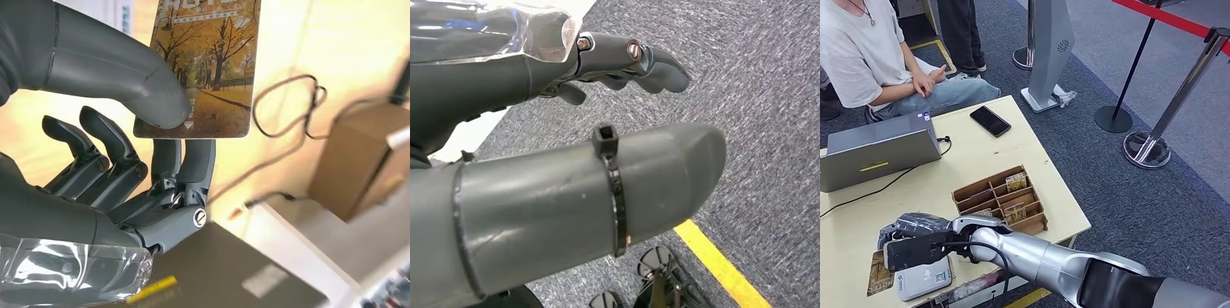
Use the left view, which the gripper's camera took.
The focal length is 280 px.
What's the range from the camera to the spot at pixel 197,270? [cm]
~41.7 centimetres
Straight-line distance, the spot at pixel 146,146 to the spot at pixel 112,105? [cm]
~9.0 centimetres
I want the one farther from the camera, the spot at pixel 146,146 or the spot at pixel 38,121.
The spot at pixel 146,146
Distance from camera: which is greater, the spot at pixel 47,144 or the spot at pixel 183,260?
The spot at pixel 183,260
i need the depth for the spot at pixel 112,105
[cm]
~34.1 centimetres
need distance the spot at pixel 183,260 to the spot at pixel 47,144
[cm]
~26.6 centimetres
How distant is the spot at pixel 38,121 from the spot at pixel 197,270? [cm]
~30.2 centimetres
